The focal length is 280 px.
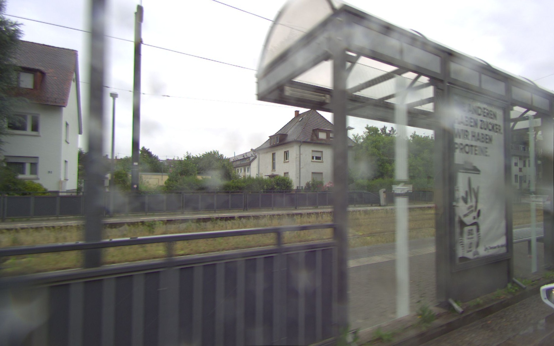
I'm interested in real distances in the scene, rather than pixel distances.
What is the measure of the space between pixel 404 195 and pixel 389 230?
12.1 meters

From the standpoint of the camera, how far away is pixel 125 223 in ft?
29.2

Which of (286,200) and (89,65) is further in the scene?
(286,200)

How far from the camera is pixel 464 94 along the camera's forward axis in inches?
125

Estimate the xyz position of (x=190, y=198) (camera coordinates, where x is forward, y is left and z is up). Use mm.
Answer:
(12387, 3885, -970)

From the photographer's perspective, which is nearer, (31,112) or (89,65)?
(89,65)

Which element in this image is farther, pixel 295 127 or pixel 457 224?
pixel 295 127

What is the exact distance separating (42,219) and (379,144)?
32053 mm

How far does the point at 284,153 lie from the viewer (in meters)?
39.5

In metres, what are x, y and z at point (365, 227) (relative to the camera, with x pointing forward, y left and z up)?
(9.80, -2.96, -1.74)

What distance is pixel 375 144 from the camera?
33.7 m

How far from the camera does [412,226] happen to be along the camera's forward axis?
9851 millimetres

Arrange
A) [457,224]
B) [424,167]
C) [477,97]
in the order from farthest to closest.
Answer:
[424,167], [477,97], [457,224]

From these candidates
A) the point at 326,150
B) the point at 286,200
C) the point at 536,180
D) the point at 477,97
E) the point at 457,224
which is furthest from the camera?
the point at 326,150

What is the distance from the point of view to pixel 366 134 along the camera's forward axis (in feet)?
125

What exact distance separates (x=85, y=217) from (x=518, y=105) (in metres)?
11.6

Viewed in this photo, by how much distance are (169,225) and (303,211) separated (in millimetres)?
5502

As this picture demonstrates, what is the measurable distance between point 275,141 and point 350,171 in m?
11.6

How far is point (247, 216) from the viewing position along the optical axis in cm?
1111

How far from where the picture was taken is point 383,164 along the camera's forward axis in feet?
108

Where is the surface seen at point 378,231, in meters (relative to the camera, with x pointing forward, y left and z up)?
(8.93, -3.14, -1.70)

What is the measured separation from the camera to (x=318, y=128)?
39225mm

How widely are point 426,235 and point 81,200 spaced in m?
11.9
